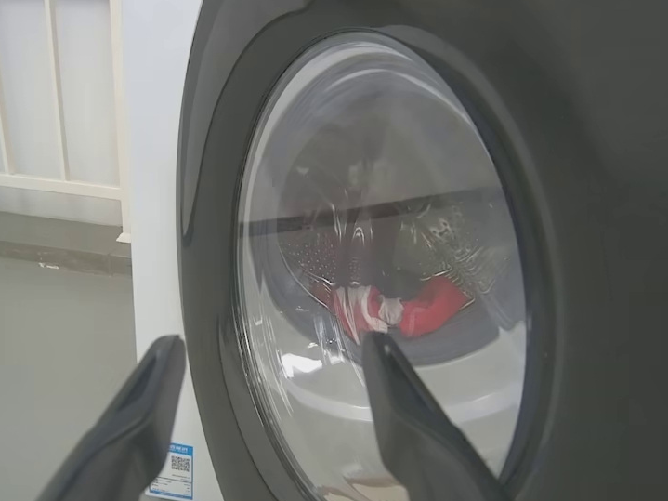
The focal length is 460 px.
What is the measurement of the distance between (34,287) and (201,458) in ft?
2.532

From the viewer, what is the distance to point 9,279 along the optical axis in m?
1.080

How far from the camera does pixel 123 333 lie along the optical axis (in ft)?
3.181

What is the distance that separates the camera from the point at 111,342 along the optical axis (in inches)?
36.60

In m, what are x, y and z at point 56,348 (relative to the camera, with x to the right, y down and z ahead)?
(-0.586, 0.203, 0.868)

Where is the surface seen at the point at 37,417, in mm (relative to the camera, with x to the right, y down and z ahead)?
(-508, 285, 686)

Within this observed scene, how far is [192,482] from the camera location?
0.618m

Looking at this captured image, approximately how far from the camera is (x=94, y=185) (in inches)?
45.34

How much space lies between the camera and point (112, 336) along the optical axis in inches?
37.43

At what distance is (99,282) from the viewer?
3.823 ft

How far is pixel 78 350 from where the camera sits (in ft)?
2.866

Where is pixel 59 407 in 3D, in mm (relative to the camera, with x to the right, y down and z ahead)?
(-487, 277, 720)

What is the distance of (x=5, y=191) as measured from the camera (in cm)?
119.0
